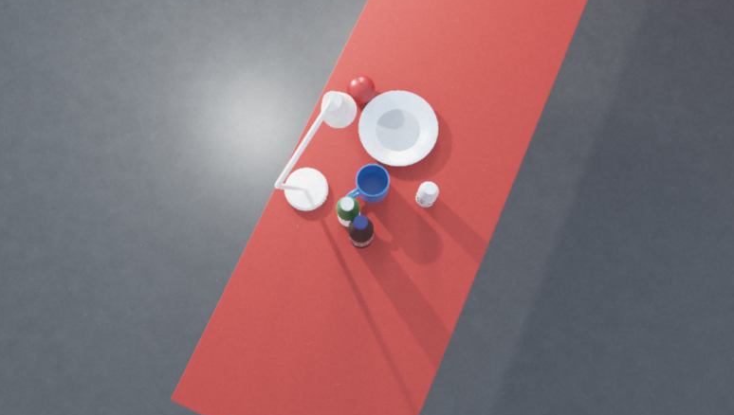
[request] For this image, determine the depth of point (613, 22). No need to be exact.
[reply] 226 centimetres
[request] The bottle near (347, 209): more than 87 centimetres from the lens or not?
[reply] Yes
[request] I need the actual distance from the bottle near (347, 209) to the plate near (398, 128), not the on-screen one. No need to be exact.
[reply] 33 centimetres
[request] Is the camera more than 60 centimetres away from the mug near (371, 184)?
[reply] Yes
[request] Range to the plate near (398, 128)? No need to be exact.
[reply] 144 centimetres
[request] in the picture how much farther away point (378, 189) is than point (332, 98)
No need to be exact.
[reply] 29 centimetres
